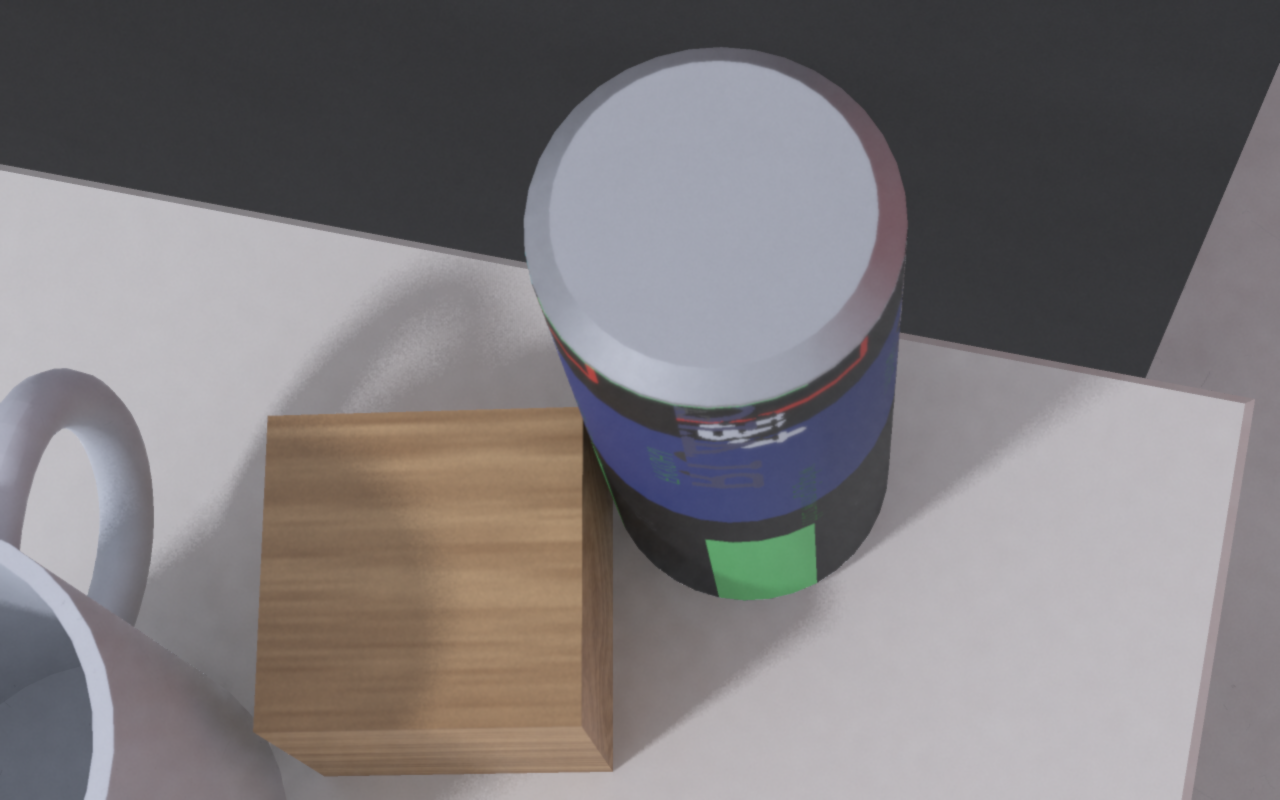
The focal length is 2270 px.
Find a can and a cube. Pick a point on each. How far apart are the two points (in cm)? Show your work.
Can: at (727, 311), depth ≈ 30.5 cm
Cube: at (436, 593), depth ≈ 37.9 cm
Offset across the image ≈ 6.4 cm
Depth offset = 37.9 − 30.5 = 7.4 cm
Straight-line distance = √(offset across the image² + depth offset²) = √(6.4² + 7.4²) = 9.8 cm
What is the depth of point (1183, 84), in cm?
63.2
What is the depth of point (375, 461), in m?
0.387
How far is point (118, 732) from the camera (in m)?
0.325
